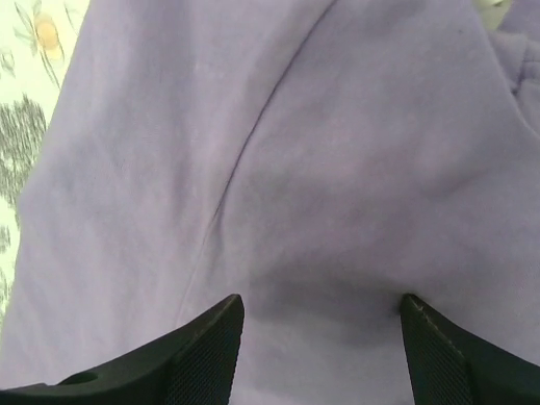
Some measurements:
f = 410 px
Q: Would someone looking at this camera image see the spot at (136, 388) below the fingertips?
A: Yes.
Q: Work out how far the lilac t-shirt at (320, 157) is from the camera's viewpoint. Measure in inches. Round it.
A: 5 inches from the camera.
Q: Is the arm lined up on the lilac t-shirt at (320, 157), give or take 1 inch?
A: No.
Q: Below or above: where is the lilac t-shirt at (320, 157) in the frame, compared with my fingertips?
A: The lilac t-shirt at (320, 157) appears above the fingertips in the frame.
